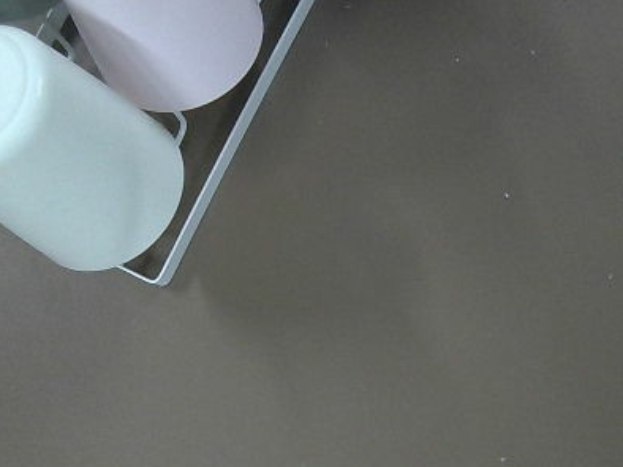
Depth of the cup rack seen at column 211, row 187 from the viewer? (in inches) Reply in plain English. -> 16.0 in, roughly.
Tell me how far into the scene the point at column 359, row 24 sits, measured from the camera. (in inches) Reply in plain English. -> Close to 16.1 in.
depth of the point at column 274, row 203
(in inches) Reply in plain English. -> About 15.8 in from the camera.
